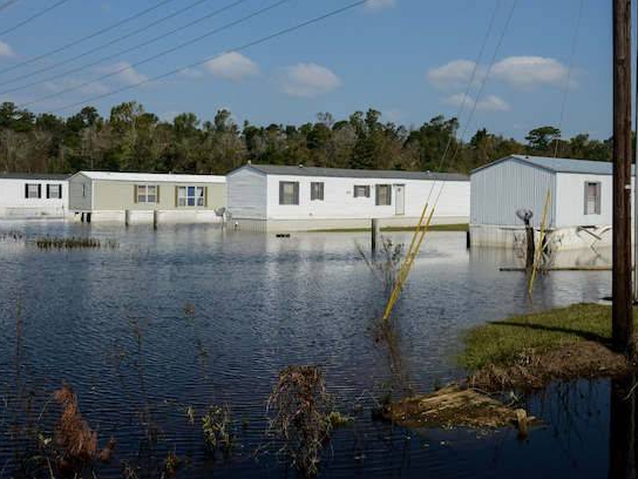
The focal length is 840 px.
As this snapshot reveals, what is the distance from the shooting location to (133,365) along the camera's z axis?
1286cm

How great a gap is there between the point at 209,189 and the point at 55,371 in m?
49.8

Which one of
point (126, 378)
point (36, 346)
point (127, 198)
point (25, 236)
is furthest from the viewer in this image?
point (127, 198)

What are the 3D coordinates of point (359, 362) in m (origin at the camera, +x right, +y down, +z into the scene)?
(0.64, 1.93, 13.17)

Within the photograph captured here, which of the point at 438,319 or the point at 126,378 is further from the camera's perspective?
the point at 438,319

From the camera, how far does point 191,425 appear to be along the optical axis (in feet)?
32.4

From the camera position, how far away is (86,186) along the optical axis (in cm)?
5801

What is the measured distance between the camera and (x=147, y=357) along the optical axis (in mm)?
13418

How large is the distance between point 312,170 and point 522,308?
1252 inches

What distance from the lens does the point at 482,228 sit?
37.1 meters

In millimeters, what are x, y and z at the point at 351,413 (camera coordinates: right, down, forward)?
(402, 2174, 10464)

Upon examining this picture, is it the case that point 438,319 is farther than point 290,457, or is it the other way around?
point 438,319

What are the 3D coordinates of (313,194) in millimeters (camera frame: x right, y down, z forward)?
(-312, -2653, 49249)

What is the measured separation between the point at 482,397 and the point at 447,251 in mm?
24104

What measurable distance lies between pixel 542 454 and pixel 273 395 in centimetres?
300

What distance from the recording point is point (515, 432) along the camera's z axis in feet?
32.2

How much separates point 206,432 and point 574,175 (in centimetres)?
2829

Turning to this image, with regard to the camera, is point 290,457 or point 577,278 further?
point 577,278

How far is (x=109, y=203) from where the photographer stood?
57931mm

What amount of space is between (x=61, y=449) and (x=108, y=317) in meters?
8.93

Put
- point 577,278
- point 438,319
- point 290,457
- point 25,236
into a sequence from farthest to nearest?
point 25,236 > point 577,278 > point 438,319 > point 290,457

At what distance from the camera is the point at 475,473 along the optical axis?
27.9ft

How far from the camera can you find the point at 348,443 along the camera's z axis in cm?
942
